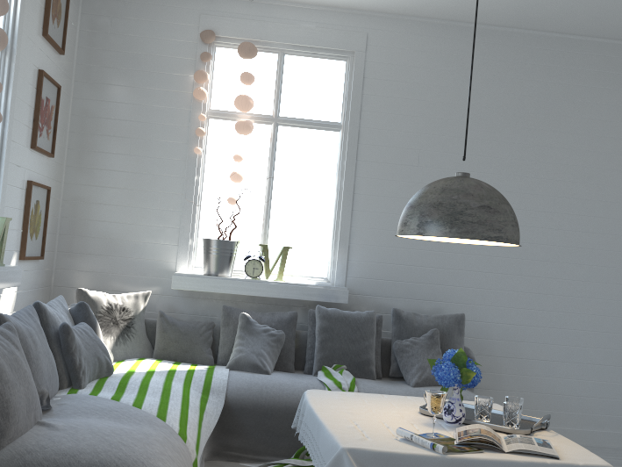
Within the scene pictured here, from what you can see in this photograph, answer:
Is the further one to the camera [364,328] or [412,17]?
[412,17]

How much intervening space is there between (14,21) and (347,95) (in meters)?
2.93

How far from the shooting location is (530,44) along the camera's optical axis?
706cm

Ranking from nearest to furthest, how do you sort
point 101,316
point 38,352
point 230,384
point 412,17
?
1. point 38,352
2. point 230,384
3. point 101,316
4. point 412,17

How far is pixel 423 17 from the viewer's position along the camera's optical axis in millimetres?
6957

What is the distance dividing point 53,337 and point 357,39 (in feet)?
12.4

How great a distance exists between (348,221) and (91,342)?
8.86 feet

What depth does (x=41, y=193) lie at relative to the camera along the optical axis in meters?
5.98

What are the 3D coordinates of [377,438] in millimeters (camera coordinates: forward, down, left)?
(3294, 867, -282)

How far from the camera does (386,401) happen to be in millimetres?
4185

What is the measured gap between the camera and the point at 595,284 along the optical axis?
7.06 metres

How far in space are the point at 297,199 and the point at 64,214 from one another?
202 centimetres

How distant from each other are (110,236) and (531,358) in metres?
3.88

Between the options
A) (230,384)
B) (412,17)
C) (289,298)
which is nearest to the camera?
(230,384)

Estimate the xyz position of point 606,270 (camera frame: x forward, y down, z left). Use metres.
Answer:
(7.07, 0.34, -2.69)

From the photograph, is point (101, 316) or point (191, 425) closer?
point (191, 425)

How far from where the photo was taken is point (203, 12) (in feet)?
22.4

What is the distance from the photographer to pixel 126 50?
6.76 m

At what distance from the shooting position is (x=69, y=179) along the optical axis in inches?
263

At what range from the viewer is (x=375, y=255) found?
690cm

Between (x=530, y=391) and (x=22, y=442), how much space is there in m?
4.87

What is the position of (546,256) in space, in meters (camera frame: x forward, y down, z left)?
(7.02, 0.21, -2.13)

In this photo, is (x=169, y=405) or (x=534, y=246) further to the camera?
(x=534, y=246)
